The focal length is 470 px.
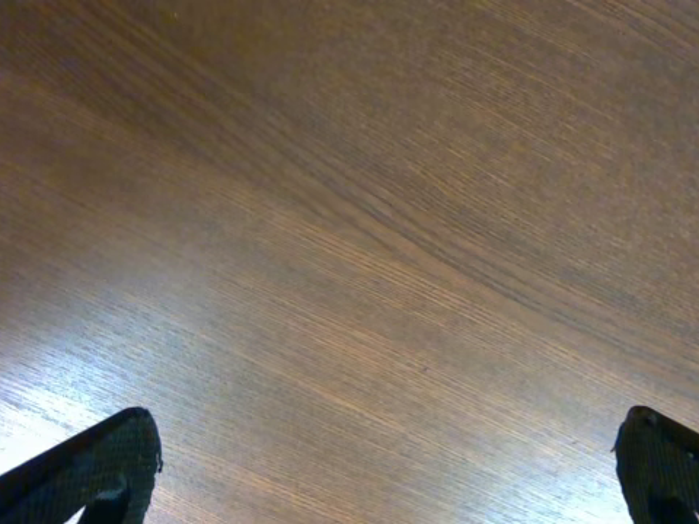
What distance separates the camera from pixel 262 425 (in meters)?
0.308

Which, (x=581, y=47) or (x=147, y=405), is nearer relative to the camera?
(x=581, y=47)

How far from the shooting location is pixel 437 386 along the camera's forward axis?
0.290 m

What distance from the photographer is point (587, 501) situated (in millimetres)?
290

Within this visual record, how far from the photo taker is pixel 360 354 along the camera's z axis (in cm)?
29.3

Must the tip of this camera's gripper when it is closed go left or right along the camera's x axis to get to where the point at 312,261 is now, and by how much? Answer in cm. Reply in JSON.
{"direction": "left", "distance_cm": 3.0}

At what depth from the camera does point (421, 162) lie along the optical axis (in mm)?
271

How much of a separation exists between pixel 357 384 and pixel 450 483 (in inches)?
3.54

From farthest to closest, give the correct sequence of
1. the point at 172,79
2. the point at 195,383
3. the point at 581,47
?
the point at 195,383, the point at 172,79, the point at 581,47

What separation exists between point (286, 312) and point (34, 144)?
17.8 cm

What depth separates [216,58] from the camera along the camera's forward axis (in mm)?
277

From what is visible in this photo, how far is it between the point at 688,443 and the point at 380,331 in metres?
0.222

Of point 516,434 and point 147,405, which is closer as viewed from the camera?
point 516,434

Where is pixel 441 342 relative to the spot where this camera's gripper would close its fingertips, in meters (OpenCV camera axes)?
(0.049, 0.015, 0.191)

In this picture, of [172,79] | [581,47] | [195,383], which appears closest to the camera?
[581,47]

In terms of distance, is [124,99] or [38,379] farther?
[38,379]

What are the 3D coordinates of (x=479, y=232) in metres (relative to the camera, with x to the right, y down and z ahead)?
(0.077, -0.018, 0.273)

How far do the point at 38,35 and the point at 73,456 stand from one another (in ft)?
0.972

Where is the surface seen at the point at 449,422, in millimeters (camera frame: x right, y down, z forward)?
(63, 102, 293)

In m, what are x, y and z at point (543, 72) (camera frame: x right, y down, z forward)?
(0.109, -0.107, 0.256)

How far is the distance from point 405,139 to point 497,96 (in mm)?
57

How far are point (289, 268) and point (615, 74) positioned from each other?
218mm

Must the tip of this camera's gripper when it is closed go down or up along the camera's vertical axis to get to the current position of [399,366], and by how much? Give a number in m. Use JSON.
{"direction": "down", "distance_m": 0.030}

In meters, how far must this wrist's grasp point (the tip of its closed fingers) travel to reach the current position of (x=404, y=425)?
0.215

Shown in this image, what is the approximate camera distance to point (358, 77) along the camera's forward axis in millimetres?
269

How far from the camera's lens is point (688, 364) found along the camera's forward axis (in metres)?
0.270

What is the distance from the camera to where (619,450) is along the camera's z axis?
3.57 inches
